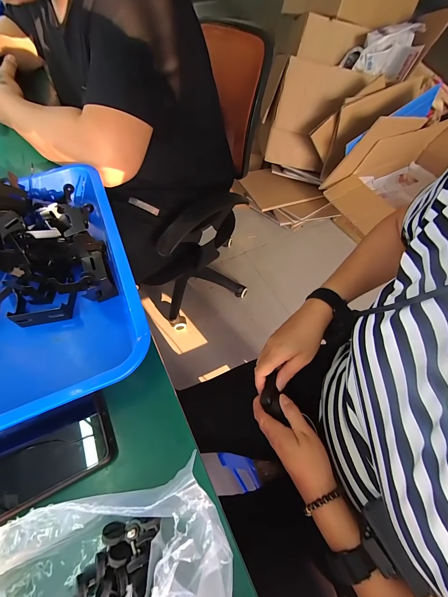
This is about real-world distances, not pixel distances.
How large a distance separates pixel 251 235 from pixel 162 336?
703mm

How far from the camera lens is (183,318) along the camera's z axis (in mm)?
1138

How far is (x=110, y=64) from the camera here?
0.453 meters

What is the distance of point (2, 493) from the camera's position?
361 mm

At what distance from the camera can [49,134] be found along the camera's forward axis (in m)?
0.458

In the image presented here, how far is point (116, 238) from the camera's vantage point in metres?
0.355

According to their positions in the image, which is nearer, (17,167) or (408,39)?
(17,167)

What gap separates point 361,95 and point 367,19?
24.61 inches

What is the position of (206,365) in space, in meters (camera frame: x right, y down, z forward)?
(-0.071, 0.275, 1.121)

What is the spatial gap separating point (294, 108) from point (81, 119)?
3.491 feet

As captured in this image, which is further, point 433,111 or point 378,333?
point 433,111

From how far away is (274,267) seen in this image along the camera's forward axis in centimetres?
137.9

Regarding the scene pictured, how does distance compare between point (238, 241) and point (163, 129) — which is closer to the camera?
point (163, 129)

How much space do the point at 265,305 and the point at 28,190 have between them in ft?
3.255

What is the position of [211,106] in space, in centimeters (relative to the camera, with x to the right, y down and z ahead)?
(-3.3, -49.2, 70.0)

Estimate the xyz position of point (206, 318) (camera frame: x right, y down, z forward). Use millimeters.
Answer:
(-78, 87, 1195)

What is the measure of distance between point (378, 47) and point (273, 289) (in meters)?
1.061

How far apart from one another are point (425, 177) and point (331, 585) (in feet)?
5.873

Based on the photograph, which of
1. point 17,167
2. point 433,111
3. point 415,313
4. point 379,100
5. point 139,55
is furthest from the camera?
point 433,111

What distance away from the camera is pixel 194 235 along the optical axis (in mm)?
726

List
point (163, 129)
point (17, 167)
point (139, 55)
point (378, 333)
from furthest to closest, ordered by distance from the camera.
point (163, 129), point (17, 167), point (139, 55), point (378, 333)

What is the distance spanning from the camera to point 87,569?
21.2 cm

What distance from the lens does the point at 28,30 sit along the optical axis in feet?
2.351
